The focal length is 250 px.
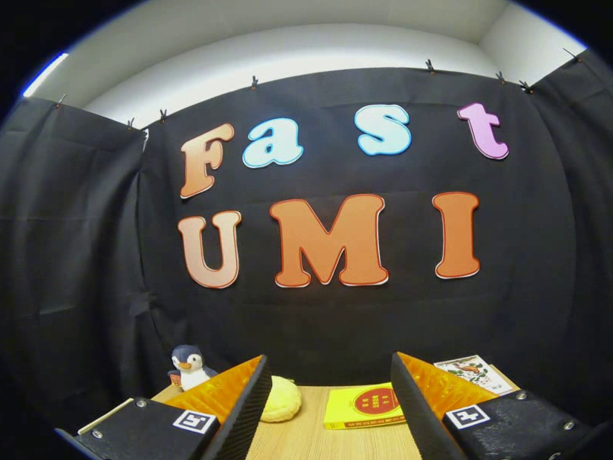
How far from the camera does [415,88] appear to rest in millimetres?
753

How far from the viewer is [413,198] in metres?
0.719

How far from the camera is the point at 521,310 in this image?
1.862ft

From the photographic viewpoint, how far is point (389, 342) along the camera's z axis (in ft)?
2.230

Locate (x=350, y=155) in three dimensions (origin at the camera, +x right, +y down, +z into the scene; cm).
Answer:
(13.9, -28.6, 78.6)

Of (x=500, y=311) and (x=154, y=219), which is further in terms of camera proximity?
(x=154, y=219)

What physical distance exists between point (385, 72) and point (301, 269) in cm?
94.3

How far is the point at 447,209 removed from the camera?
687mm

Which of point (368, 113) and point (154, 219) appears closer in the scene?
point (368, 113)

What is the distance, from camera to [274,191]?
0.844 meters

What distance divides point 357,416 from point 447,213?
70.0 cm

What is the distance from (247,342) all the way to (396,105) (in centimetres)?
112.3

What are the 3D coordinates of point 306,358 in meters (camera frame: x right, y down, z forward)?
(-0.010, 0.495, 0.741)

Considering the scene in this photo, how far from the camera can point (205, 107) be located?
999 millimetres

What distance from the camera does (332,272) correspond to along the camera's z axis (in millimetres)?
759

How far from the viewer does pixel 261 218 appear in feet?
2.773

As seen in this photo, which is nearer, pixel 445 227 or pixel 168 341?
pixel 445 227

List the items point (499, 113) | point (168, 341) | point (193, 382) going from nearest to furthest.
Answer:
point (193, 382)
point (499, 113)
point (168, 341)

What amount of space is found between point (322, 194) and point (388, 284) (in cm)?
38.4

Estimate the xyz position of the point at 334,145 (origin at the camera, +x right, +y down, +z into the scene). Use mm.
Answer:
(88, -332, 805)

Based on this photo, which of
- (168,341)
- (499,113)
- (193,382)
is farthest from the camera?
(168,341)

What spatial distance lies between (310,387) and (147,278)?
89.0 centimetres

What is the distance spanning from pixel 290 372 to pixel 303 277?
40.6 centimetres
